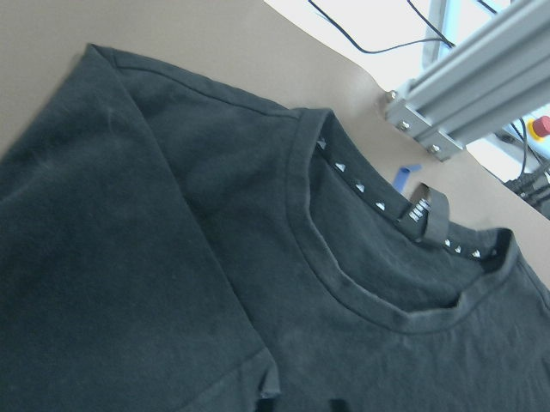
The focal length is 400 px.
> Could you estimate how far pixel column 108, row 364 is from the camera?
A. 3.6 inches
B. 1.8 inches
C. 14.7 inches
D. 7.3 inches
D
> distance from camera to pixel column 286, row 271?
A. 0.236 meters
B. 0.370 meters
A
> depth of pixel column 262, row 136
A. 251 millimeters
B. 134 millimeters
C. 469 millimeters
A
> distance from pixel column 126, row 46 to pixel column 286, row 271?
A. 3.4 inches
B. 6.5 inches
B
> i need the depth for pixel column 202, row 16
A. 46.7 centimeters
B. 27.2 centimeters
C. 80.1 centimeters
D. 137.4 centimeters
B
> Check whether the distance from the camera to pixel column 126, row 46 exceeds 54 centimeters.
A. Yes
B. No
B
